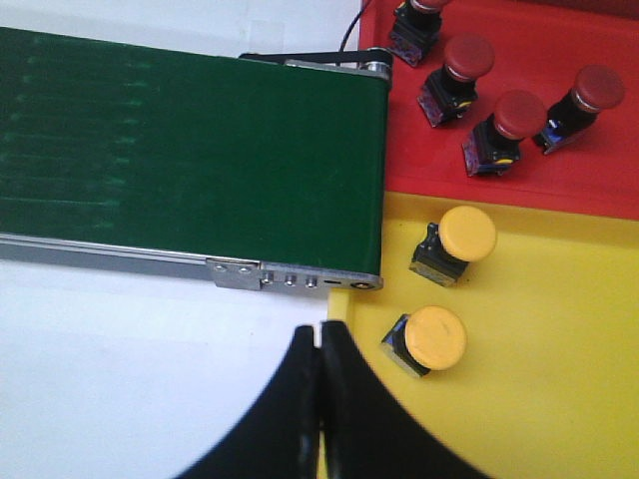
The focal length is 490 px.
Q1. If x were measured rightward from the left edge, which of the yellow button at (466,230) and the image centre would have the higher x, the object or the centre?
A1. The object.

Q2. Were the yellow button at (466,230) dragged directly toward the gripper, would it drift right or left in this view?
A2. Left.

